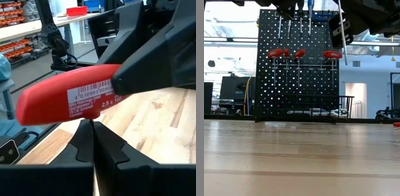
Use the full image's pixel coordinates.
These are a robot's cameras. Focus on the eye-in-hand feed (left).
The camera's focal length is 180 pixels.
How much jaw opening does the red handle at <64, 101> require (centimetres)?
about 2.4cm
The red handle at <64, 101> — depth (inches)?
about 3.3in
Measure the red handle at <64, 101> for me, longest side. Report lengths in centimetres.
about 4.9cm
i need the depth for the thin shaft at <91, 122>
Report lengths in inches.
about 3.9in
